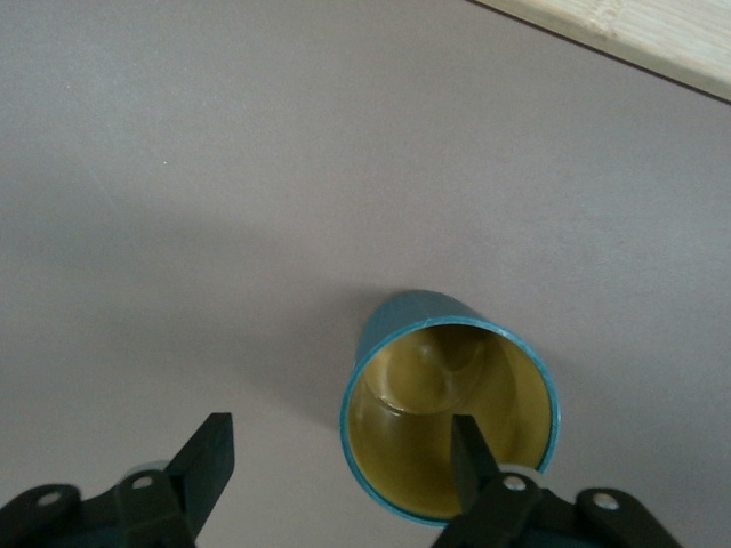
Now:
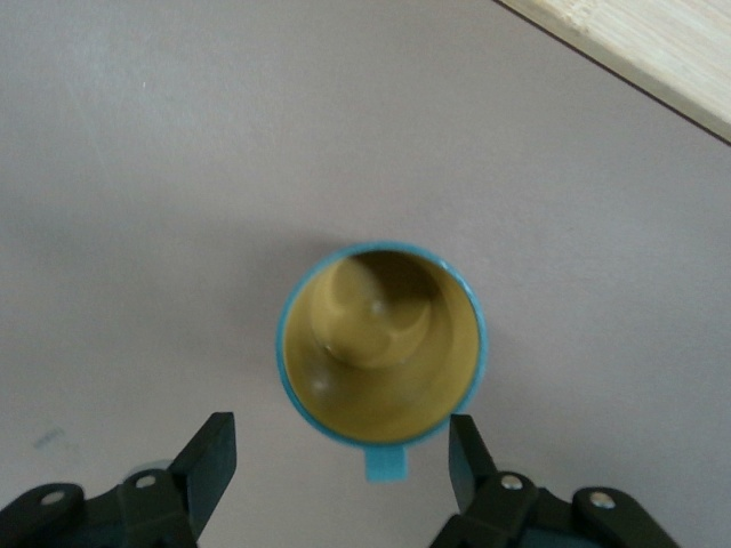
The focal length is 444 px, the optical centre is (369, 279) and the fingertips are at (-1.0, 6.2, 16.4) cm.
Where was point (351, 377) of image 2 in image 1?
[411, 427]
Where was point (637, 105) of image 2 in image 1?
[680, 101]
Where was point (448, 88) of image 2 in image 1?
[472, 116]
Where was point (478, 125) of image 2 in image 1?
[508, 149]
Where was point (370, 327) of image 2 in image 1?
[423, 371]
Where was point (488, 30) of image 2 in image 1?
[506, 48]
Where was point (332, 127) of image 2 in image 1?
[358, 175]
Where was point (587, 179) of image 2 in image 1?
[633, 188]
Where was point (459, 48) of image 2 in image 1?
[478, 72]
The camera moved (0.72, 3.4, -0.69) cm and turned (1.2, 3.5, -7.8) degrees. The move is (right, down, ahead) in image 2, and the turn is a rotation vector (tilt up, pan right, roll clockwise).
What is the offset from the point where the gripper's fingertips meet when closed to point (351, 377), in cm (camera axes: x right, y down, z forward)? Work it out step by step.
Same point in image 1: (411, 427)
Lens distortion: small
Without the rotation = (411, 427) rotated by (-1.2, -3.5, 7.8) degrees = (363, 440)
Disparity in y = 440 - 377 = 63 px
Pixels from centre = 440 - 279 = 161 px
Depth = (focal length · move down - pixels from centre · move ahead) / disparity = (444 · 3.4 - 161 · (-0.69)) / 63 = (1509.6 - (-111.09)) / 63 = 1620.69 / 63 = 25.7 cm
Right of the camera = (x - centre x) · depth / focal length = (351 - 369) · 25.7 / 444 = -1.0 cm
Down from the camera = (y - centre y) · depth / focal length = (377 - 279) · 25.7 / 444 = 5.7 cm
From the fingertips = (right, down, depth) - fingertips = (-1.0, 5.7, 25.7) - (-1.0, 6.2, 16.4) = (0.0, -0.5, 9.3) cm
Would the fingertips close on that exact spot? no
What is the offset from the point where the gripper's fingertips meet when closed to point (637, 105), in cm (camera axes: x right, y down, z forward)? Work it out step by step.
Same point in image 1: (680, 101)
Lens distortion: small
Without the rotation = (680, 101) rotated by (-1.2, -3.5, 7.8) degrees = (659, 158)
Disparity in y = 158 - 105 = 53 px
Pixels from centre = 158 - 279 = -121 px
Depth = (focal length · move down - pixels from centre · move ahead) / disparity = (444 · 3.4 - (-121) · (-0.69)) / 53 = (1509.6 - 83.49) / 53 = 1426.11 / 53 = 26.9 cm
Right of the camera ≈ 16.4 cm
Down from the camera ≈ -10.7 cm
From the fingertips = (right, down, depth) - fingertips = (16.4, -10.7, 26.9) - (-1.0, 6.2, 16.4) = (17.4, -16.9, 10.5) cm
Would the fingertips close on that exact spot? no
